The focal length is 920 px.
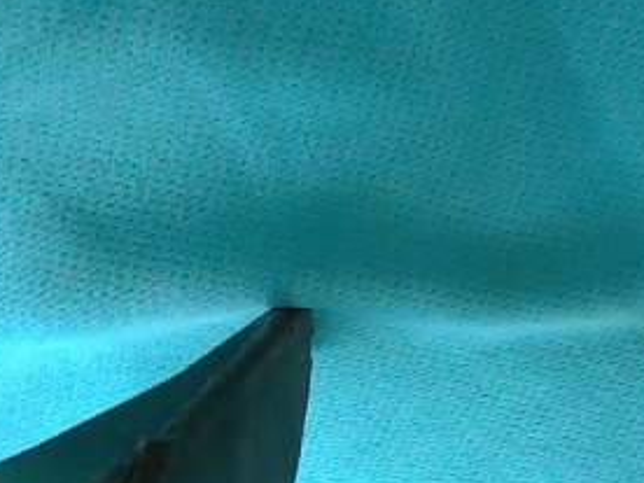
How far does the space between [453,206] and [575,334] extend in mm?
30

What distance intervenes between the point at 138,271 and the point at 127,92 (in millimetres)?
27

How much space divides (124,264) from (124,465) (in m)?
0.060

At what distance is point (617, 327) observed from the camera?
14.0 centimetres

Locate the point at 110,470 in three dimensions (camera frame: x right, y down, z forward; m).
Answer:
(-0.018, 0.020, 0.087)

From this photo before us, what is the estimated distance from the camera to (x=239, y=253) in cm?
14.3

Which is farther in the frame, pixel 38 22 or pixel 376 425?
pixel 376 425

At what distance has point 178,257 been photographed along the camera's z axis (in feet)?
0.472

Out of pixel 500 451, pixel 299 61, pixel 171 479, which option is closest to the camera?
pixel 171 479

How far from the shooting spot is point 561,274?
136 millimetres

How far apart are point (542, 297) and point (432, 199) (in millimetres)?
23

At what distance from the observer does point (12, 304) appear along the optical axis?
15.0 cm

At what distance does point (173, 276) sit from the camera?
145 millimetres

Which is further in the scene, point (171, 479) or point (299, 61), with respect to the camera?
point (299, 61)

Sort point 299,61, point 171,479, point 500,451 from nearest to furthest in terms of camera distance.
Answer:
1. point 171,479
2. point 299,61
3. point 500,451

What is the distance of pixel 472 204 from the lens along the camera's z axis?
134 mm

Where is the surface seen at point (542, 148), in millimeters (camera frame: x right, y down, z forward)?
(32, -14, 129)

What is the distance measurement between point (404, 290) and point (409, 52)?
37 millimetres

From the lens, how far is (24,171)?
142 millimetres

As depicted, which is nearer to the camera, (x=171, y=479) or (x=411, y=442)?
(x=171, y=479)

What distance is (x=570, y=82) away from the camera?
125 mm

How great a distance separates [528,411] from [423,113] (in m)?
0.055

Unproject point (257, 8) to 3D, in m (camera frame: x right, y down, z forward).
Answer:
(-0.008, -0.032, 0.128)
